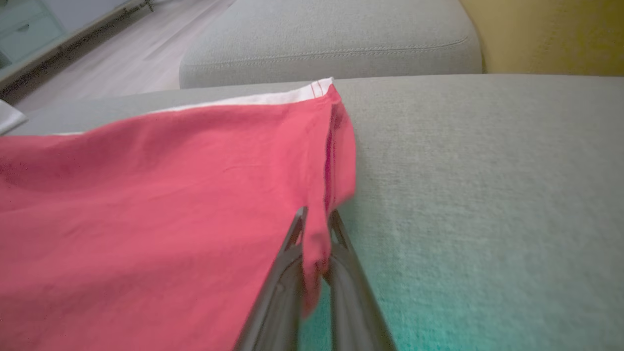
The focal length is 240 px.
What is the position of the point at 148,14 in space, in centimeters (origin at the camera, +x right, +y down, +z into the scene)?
(-161.3, -159.0, 245.5)

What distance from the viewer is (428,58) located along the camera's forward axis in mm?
378

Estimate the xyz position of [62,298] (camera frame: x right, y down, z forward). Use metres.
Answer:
(-0.111, 0.054, 0.100)

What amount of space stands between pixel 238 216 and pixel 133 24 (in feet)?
10.089

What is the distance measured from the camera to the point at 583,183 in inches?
4.95

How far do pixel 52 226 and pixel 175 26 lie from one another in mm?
2378

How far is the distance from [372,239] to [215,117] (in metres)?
0.126

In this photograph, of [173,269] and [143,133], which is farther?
[143,133]

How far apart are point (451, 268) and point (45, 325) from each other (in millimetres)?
181

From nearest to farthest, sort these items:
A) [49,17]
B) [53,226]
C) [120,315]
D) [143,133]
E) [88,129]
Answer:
[120,315] < [53,226] < [143,133] < [88,129] < [49,17]

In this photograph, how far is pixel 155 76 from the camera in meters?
1.353

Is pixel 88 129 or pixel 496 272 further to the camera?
pixel 88 129

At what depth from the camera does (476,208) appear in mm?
124

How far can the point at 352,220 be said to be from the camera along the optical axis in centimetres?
13.0

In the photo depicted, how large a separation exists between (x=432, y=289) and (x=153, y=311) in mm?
118

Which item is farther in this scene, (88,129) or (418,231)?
(88,129)

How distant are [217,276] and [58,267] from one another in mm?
81

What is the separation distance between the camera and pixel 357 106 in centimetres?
20.9

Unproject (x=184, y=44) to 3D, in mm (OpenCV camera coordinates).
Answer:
(-821, -843, 1623)

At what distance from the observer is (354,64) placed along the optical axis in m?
0.397

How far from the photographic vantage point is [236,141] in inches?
6.23

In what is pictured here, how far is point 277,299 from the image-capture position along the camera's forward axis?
0.061 m

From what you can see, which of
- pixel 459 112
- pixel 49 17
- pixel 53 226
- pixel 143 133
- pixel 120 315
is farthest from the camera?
pixel 49 17
